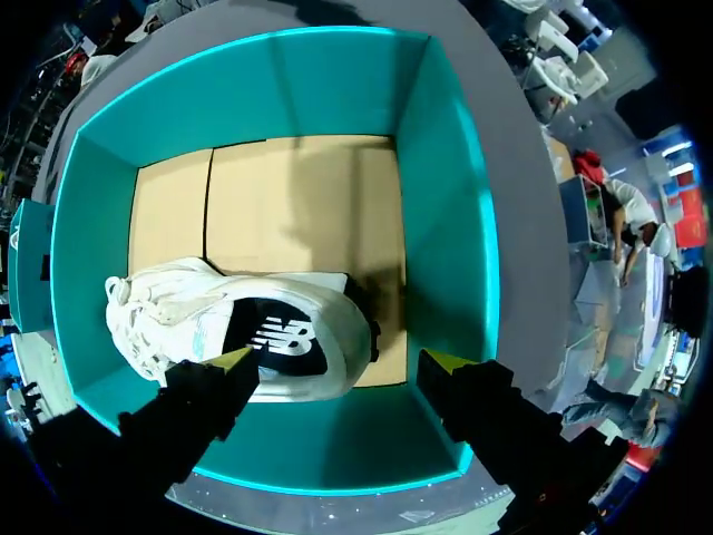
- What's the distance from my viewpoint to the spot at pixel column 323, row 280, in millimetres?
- around 210 millimetres
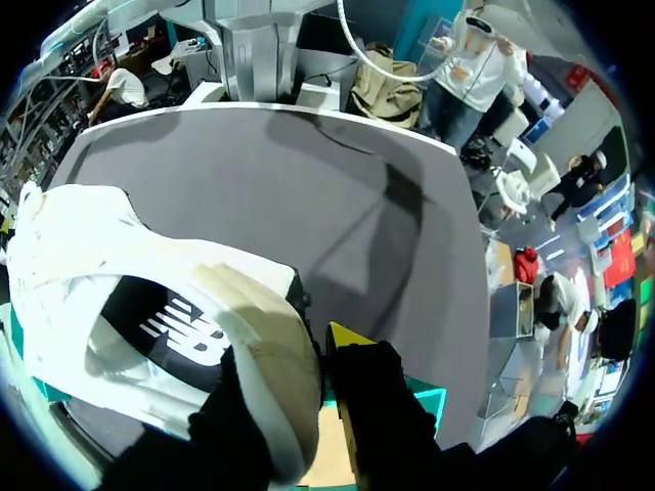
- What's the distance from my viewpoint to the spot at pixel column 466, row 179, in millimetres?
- around 560 millimetres
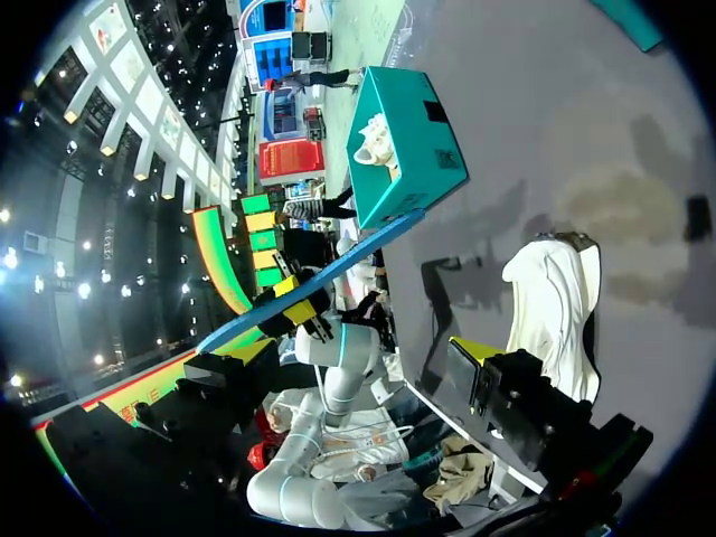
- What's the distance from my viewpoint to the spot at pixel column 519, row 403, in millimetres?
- around 50 millimetres
